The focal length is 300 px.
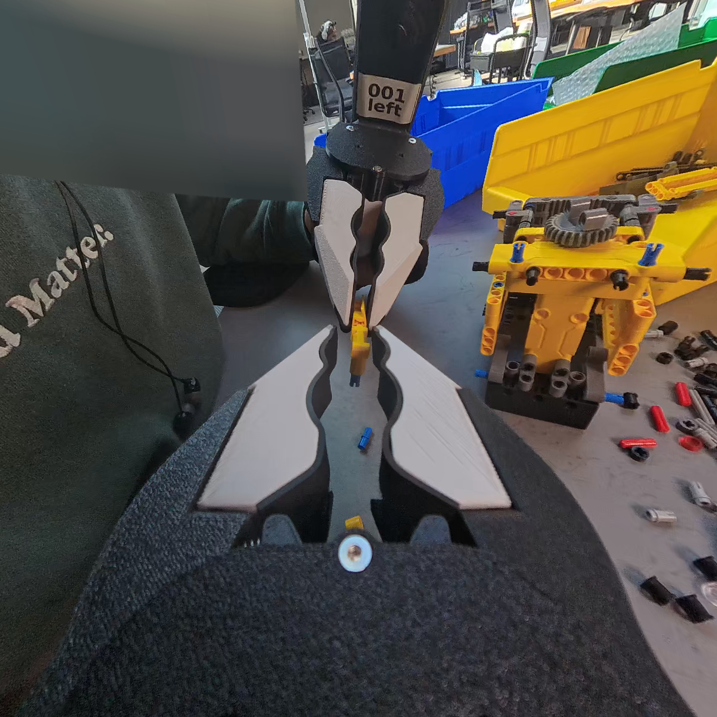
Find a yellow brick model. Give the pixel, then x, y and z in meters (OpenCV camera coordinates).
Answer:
[574, 306], at (0.105, -0.025, 0.146)

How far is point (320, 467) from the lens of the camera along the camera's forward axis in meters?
0.071

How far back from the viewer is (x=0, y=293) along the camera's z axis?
0.146 m

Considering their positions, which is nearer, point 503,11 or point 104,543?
point 104,543

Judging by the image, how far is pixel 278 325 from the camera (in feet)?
1.038

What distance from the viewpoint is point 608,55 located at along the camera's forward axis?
393mm

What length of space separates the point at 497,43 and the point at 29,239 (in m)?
2.639

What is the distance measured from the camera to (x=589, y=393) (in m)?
0.159

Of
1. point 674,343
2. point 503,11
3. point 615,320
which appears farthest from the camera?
point 503,11

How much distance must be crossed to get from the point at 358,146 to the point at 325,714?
0.248 m

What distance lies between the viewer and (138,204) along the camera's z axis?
0.233 metres

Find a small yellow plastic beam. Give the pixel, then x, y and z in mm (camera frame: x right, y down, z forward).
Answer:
(359,341), at (0, -8, 143)

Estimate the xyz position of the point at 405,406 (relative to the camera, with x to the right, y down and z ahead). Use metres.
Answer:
(0.014, 0.014, 0.089)

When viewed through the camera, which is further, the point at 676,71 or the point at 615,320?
the point at 676,71

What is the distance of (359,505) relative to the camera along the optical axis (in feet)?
0.573

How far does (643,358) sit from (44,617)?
38.7cm

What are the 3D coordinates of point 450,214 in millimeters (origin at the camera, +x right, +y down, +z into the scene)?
(128, -201, 419)

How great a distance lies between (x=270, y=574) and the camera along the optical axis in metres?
0.049

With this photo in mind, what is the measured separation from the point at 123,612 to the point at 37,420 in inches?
6.54
